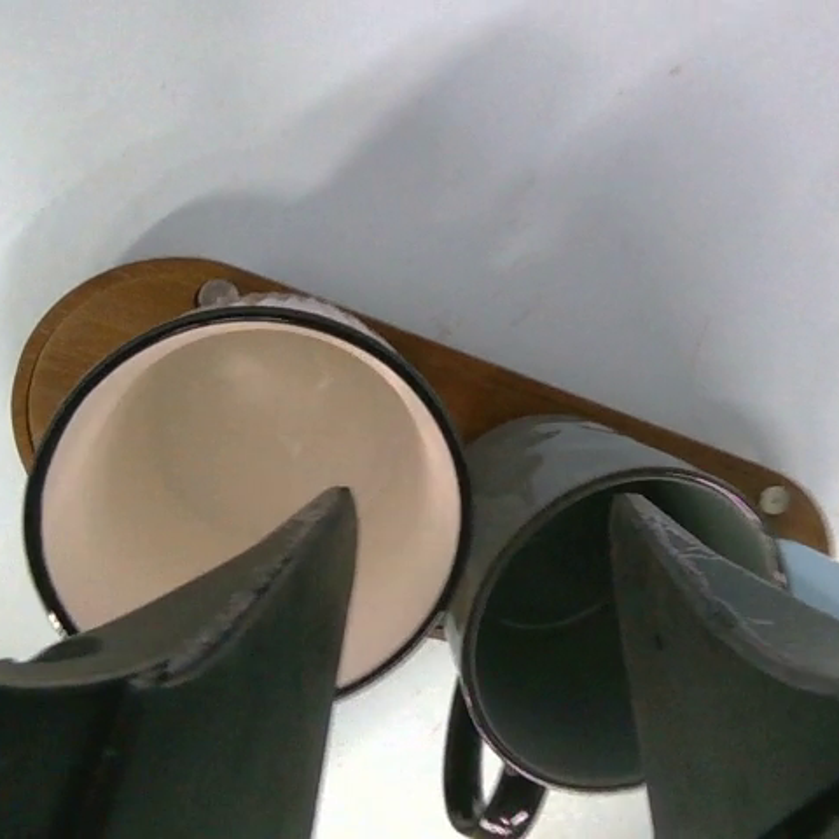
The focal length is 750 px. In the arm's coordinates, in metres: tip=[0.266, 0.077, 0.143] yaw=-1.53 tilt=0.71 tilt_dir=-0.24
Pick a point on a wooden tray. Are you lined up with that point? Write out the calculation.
Wooden tray: pixel (137, 296)
Going straight down, the gripper lands at: (465, 494)
Gap right in the image ≈ -0.082 m
Gap up in the image ≈ 0.041 m
Image right, in the arm's axes = (cos(yaw), sin(yaw)) = (cos(-1.53), sin(-1.53)) = (0.041, -0.999)
Image up, in the arm's axes = (-sin(yaw), cos(yaw)) = (0.999, 0.041)
Move = gap right * image right + gap up * image up = -0.082 * (0.041, -0.999) + 0.041 * (0.999, 0.041) = (0.038, 0.084) m
Target = tip + move = (0.266, 0.077) + (0.038, 0.084) = (0.304, 0.161) m
Distance to move = sqrt(0.038^2 + 0.084^2) = 0.092 m
Lined up (within 0.02 m)? 0.092 >= 0.02, so no
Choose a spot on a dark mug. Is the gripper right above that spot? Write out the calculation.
Dark mug: pixel (542, 703)
Going straight down, the gripper lands at: (465, 494)
Gap right in the image ≈ 0.031 m
Gap up in the image ≈ -0.078 m
Image right, in the arm's axes = (cos(yaw), sin(yaw)) = (cos(-1.53), sin(-1.53)) = (0.041, -0.999)
Image up, in the arm's axes = (-sin(yaw), cos(yaw)) = (0.999, 0.041)
Move = gap right * image right + gap up * image up = 0.031 * (0.041, -0.999) + (-0.078) * (0.999, 0.041) = (-0.077, -0.034) m
Target = tip + move = (0.266, 0.077) + (-0.077, -0.034) = (0.189, 0.043) m
Distance to move = sqrt((-0.077)^2 + (-0.034)^2) = 0.084 m
Lined up (within 0.02 m)? 0.084 >= 0.02, so no
